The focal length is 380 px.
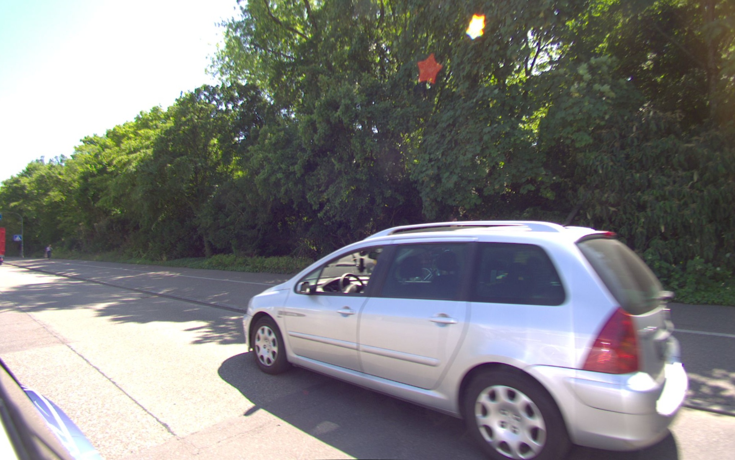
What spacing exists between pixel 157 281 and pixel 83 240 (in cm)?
3672

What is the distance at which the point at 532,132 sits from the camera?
8759 mm

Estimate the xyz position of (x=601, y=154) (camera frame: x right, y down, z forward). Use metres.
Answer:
(4.79, -1.44, 7.63)

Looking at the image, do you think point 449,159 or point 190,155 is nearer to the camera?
point 449,159

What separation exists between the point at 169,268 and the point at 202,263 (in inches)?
64.1

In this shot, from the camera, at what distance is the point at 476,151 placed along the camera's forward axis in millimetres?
8897

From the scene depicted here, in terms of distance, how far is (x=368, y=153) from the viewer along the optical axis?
12.9 metres

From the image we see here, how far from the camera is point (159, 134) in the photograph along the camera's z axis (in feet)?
69.0

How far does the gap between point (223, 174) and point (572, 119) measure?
18.2m

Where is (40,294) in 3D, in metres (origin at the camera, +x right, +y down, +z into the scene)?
(-6.90, 1.38, 8.20)

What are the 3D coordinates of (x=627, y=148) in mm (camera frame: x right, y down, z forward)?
(5419, -1585, 7799)

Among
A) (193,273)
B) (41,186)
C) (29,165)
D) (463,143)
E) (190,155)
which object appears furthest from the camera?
(29,165)

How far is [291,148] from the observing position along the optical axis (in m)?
13.2

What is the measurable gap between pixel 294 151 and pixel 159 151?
35.5ft

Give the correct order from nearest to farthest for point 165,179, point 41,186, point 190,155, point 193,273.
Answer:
point 193,273 < point 190,155 < point 165,179 < point 41,186

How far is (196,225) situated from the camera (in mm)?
24218

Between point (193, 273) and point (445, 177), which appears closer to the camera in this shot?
point (445, 177)

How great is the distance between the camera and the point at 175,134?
80.2ft

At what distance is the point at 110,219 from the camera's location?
31093 millimetres

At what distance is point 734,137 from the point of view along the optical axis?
23.0 feet

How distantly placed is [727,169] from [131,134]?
30.4m

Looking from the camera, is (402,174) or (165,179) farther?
(165,179)

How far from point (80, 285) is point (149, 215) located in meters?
19.7
